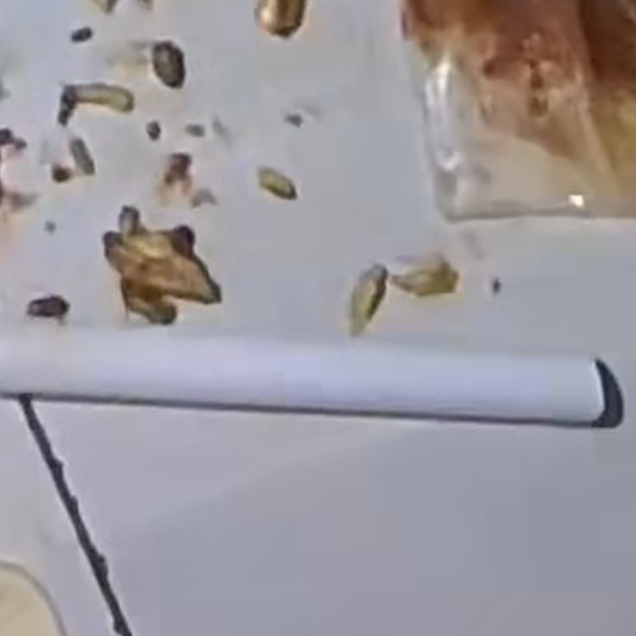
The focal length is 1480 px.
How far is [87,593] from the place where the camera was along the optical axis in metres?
0.52

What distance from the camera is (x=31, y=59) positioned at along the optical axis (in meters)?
0.52

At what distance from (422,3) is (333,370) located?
0.14 meters

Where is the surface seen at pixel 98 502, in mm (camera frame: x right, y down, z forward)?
(-77, 65, 518)

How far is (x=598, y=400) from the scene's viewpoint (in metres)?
0.52

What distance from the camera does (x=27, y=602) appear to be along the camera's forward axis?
1.683 ft

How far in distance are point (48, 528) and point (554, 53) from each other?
245mm

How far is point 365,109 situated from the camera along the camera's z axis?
0.53m

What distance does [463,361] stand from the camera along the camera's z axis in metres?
0.53

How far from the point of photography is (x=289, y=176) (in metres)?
0.53

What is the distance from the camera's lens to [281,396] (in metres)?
0.53

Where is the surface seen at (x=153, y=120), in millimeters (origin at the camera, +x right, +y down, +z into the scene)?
(-59, -71, 527)

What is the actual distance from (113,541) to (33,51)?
17.6 cm

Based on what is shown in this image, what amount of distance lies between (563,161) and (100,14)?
17.5 cm

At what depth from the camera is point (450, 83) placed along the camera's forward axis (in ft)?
1.75

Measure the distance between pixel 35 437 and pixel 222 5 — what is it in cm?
16.8

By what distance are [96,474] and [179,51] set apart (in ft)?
0.50

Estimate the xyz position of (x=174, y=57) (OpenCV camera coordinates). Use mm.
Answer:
(-51, -94, 527)
